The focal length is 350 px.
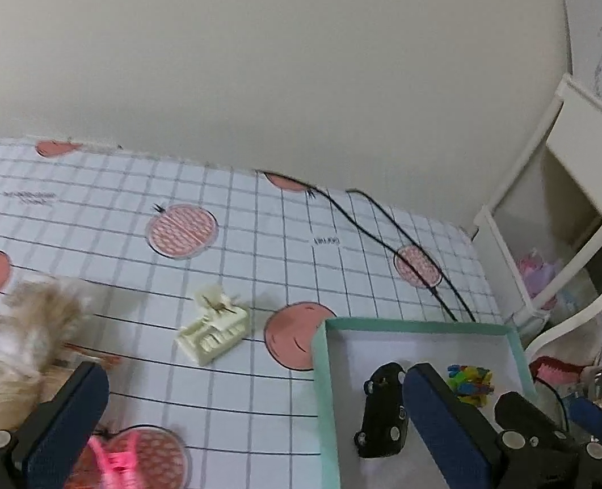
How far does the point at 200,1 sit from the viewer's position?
0.313 m

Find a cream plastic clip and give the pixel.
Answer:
(214, 333)

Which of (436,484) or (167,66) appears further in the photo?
(167,66)

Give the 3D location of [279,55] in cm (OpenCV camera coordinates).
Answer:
(-1.9, -22.6, 37.2)

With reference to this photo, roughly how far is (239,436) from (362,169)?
39.5 cm

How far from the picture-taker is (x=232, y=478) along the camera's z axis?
184 mm

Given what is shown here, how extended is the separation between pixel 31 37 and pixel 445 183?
63.0cm

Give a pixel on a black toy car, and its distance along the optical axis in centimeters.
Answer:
[382, 412], 22.1 centimeters

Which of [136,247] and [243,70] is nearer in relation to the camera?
[136,247]

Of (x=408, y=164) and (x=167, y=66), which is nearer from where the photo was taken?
(x=167, y=66)

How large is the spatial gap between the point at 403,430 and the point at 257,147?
15.07 inches

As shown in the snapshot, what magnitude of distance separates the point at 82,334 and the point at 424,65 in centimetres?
46.6

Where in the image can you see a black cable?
[403,231]

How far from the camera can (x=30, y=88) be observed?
335mm

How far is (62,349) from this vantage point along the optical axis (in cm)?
17.7

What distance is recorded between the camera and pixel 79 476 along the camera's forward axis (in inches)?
5.43

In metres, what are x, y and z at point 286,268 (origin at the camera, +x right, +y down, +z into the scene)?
(-0.013, 0.022, 0.320)

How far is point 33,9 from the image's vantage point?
0.856 feet

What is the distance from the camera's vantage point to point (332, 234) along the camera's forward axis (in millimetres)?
374

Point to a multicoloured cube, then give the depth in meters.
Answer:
(471, 382), 0.250 meters

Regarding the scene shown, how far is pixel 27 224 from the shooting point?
10.03 inches
